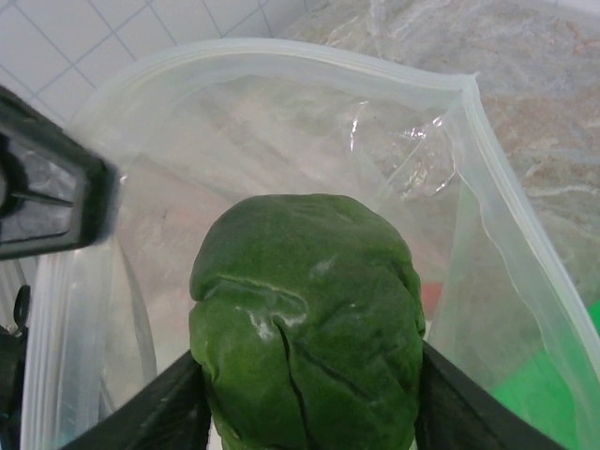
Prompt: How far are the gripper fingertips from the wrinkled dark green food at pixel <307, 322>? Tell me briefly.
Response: Straight-line range from the fingertips to the wrinkled dark green food at pixel <307, 322>: 2.5 centimetres.

